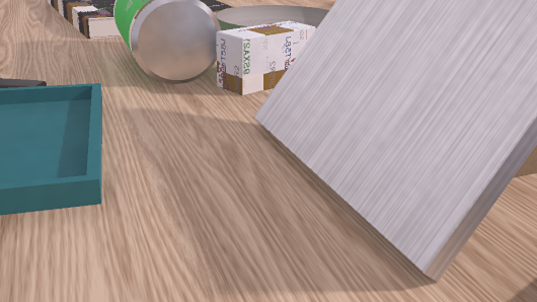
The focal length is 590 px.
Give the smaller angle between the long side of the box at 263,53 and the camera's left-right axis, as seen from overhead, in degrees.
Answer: roughly 42 deg
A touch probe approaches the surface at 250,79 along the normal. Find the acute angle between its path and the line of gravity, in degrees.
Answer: roughly 90 deg
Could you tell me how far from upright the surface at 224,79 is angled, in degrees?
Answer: roughly 0 deg
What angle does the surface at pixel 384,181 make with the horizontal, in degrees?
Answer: roughly 52 deg
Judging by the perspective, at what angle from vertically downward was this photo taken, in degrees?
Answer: roughly 67 deg
